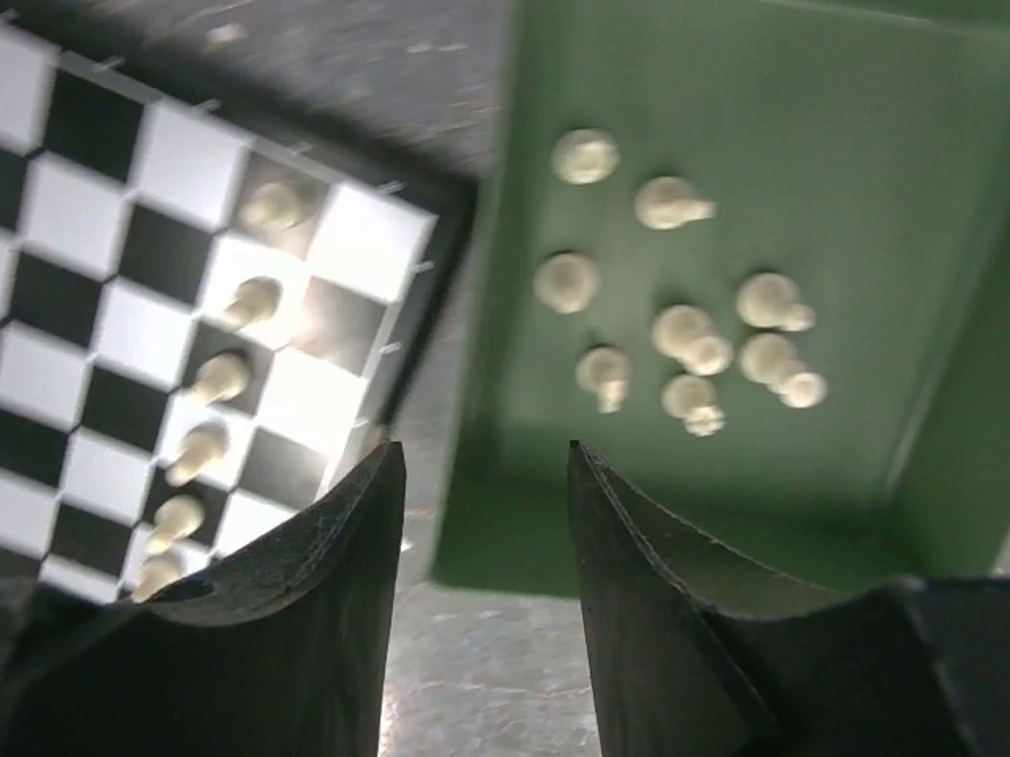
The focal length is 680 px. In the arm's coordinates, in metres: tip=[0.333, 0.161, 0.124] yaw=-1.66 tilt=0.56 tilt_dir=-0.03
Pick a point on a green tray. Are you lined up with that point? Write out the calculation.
Green tray: pixel (917, 141)
Spot straight below the gripper: (498, 333)
Gap right in the image ≈ 0.143 m
Gap up in the image ≈ 0.068 m
Image right, in the arm's axes = (cos(yaw), sin(yaw)) = (cos(-1.66), sin(-1.66)) = (-0.089, -0.996)
Image up, in the arm's axes = (-sin(yaw), cos(yaw)) = (0.996, -0.089)
Move = gap right × image right + gap up × image up = 0.143 × (-0.089, -0.996) + 0.068 × (0.996, -0.089) = (0.055, -0.148) m
Target = tip + move = (0.333, 0.161) + (0.055, -0.148) = (0.388, 0.013) m
Length of the move = √(0.055² + (-0.148)²) = 0.158 m
Lined up (within 0.02 m)? 0.158 ≥ 0.02, so no
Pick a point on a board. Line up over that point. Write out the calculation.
Board: pixel (48, 243)
Spot straight below the gripper: (498, 333)
Gap right in the image ≈ -0.155 m
Gap up in the image ≈ 0.036 m
Image right, in the arm's axes = (cos(yaw), sin(yaw)) = (cos(-1.66), sin(-1.66)) = (-0.089, -0.996)
Image up, in the arm's axes = (-sin(yaw), cos(yaw)) = (0.996, -0.089)
Move = gap right × image right + gap up × image up = -0.155 × (-0.089, -0.996) + 0.036 × (0.996, -0.089) = (0.050, 0.151) m
Target = tip + move = (0.333, 0.161) + (0.050, 0.151) = (0.383, 0.312) m
Length of the move = √(0.050² + 0.151²) = 0.159 m
Lined up to begin with (within 0.02 m)? 0.159 ≥ 0.02, so no
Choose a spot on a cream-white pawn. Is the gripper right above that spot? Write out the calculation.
Cream-white pawn: pixel (606, 366)
Spot straight below the gripper: (498, 333)
Gap right in the image ≈ 0.039 m
Gap up in the image ≈ -0.011 m
Image right, in the arm's axes = (cos(yaw), sin(yaw)) = (cos(-1.66), sin(-1.66)) = (-0.089, -0.996)
Image up, in the arm's axes = (-sin(yaw), cos(yaw)) = (0.996, -0.089)
Move = gap right × image right + gap up × image up = 0.039 × (-0.089, -0.996) + (-0.011) × (0.996, -0.089) = (-0.014, -0.038) m
Target = tip + move = (0.333, 0.161) + (-0.014, -0.038) = (0.319, 0.123) m
Length of the move = √((-0.014)² + (-0.038)²) = 0.040 m
Lined up (within 0.02 m)? 0.040 ≥ 0.02, so no
